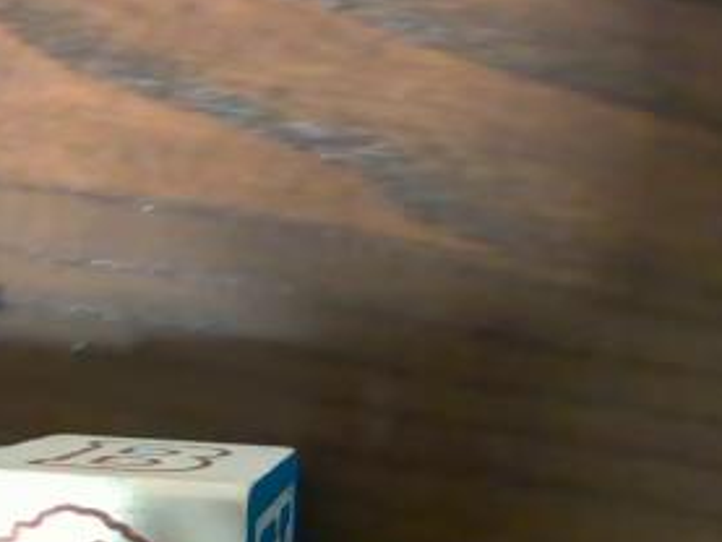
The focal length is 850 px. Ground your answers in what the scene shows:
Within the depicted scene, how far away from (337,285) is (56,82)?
0.146 feet

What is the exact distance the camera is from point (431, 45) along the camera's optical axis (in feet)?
0.343

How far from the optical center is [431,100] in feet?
0.341

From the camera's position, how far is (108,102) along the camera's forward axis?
0.107 metres

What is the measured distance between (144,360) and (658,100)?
69 millimetres

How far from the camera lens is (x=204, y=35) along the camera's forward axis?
107 millimetres

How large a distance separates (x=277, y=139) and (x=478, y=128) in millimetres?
24

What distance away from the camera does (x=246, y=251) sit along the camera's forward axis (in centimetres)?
10.4

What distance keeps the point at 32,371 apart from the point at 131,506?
0.131ft

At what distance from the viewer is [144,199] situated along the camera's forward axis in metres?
0.105

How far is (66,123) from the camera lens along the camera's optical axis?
0.107 meters

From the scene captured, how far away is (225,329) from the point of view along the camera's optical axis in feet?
0.338

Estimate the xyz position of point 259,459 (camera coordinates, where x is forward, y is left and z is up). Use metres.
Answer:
(0.089, 0.011, -0.020)

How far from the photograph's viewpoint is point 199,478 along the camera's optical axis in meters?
0.075

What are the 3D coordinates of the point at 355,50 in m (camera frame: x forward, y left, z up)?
(0.105, 0.001, 0.027)

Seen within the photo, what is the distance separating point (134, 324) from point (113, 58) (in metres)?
0.034

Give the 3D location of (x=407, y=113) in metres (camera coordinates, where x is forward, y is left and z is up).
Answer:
(0.104, -0.006, 0.019)
